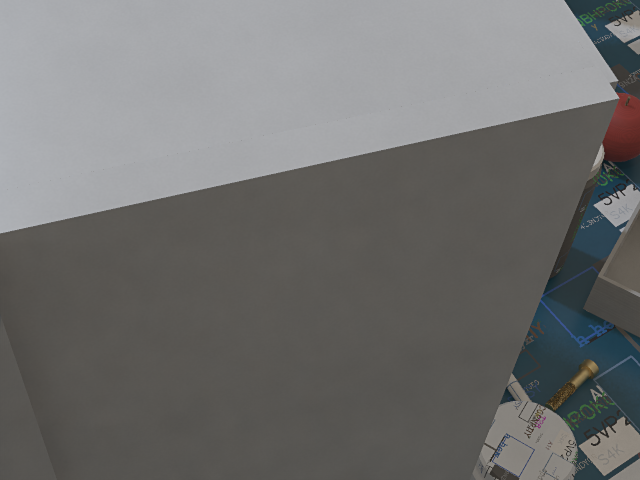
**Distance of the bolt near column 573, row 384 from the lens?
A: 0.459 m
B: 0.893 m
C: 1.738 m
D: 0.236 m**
B

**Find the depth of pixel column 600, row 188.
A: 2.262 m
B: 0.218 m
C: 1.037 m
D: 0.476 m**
C

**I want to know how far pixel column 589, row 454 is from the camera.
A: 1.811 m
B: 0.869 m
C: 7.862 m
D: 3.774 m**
B

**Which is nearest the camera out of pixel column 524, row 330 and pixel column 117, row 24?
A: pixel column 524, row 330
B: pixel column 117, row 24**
B

